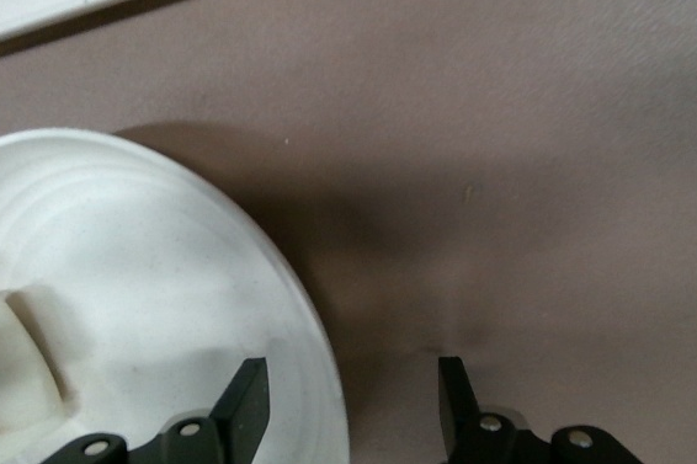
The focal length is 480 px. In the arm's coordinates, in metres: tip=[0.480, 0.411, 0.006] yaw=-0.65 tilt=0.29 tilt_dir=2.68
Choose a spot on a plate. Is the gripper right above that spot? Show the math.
Plate: at (141, 281)
Going straight down, the gripper lands at: (352, 379)
Error right in the image ≈ -0.087 m
Error up in the image ≈ 0.028 m
Image right, in the arm's axes = (cos(yaw), sin(yaw)) = (cos(-0.65), sin(-0.65)) = (0.796, -0.605)
Image up, in the arm's axes = (-sin(yaw), cos(yaw)) = (0.605, 0.796)
Move = error right × image right + error up × image up = -0.087 × (0.796, -0.605) + 0.028 × (0.605, 0.796) = (-0.052, 0.075) m
New position = tip + move = (0.480, 0.411) + (-0.052, 0.075) = (0.428, 0.486) m
Distance to move = √((-0.052)² + 0.075²) = 0.091 m
Lined up (within 0.02 m)? 0.091 ≥ 0.02, so no
